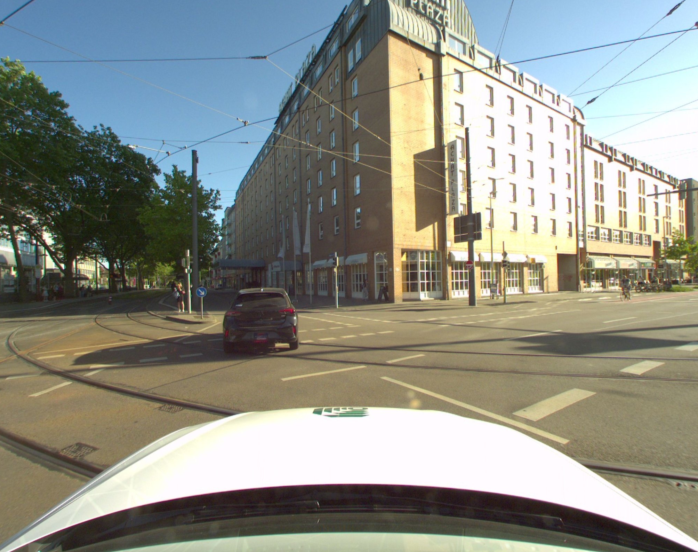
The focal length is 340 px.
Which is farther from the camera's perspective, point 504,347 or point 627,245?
point 627,245

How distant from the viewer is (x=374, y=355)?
7027mm

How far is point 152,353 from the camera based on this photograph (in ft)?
26.1

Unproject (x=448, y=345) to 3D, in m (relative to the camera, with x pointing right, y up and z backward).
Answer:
(2.32, -1.62, -8.02)

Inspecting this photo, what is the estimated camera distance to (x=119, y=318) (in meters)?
17.3

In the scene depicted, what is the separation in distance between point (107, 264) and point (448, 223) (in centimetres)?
6045

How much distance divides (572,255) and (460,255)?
869 inches

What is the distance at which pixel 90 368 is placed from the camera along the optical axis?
661cm

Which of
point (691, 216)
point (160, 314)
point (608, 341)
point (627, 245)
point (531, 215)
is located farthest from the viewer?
point (691, 216)

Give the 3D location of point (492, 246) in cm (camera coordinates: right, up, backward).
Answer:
(1163, 237, -2798)

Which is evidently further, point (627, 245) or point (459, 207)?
point (627, 245)

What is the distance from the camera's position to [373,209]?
1034 inches

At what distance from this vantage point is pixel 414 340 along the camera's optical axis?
8.81 meters

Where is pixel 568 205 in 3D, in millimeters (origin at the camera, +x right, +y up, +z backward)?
(24725, 7890, -39242)

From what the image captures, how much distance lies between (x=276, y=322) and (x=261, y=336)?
417 millimetres

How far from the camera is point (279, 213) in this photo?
4948 cm

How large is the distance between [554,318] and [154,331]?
15048 millimetres

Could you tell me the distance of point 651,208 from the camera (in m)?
54.7

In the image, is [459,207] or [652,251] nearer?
[459,207]

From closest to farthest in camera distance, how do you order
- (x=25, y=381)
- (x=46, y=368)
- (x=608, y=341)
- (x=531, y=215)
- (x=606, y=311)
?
(x=25, y=381) → (x=46, y=368) → (x=608, y=341) → (x=606, y=311) → (x=531, y=215)

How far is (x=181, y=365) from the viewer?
6.67m

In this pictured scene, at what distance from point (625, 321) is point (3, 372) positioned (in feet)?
56.8

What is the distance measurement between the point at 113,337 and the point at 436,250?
22.2 meters
